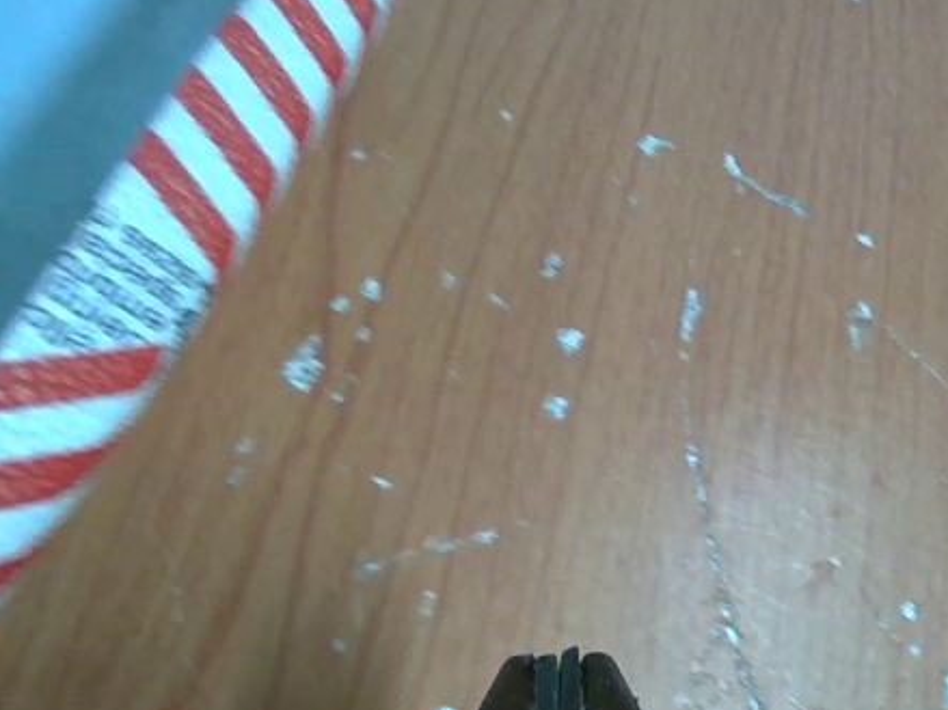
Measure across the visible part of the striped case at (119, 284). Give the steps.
Real size ≈ 1.3 cm
Endpoints: (65, 246), (191, 334)
Size in the image = sqrt((191 - 65)^2 + (334 - 246)^2) = 154 px
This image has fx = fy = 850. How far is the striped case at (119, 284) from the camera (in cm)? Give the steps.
Depth = focal length * real size / size in the image = 850 * 1.3 / 154 = 7.2 cm
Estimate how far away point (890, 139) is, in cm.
18.4
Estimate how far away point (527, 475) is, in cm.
13.4
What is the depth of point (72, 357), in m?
0.070
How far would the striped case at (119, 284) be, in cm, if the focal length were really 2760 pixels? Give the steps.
Depth = focal length * real size / size in the image = 2760 * 1.3 / 154 = 23.3 cm
